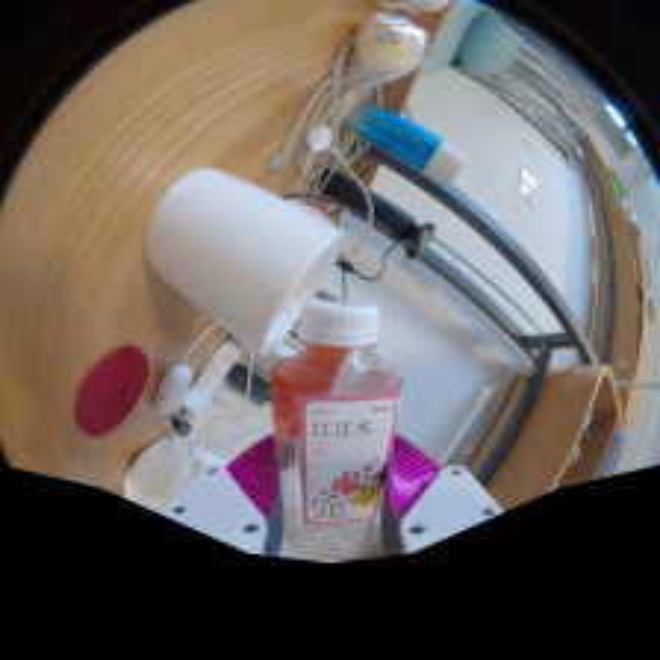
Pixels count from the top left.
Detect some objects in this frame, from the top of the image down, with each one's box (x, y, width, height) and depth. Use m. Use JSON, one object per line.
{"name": "white cable", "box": [268, 77, 65, 94], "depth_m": 0.164}
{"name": "white cable", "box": [295, 88, 67, 106], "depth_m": 0.182}
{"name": "blue and white tube", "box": [345, 103, 121, 83], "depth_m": 0.185}
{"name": "white cylindrical lamp", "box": [144, 168, 201, 186], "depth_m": 0.093}
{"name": "white power strip", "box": [183, 339, 59, 100], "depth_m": 0.280}

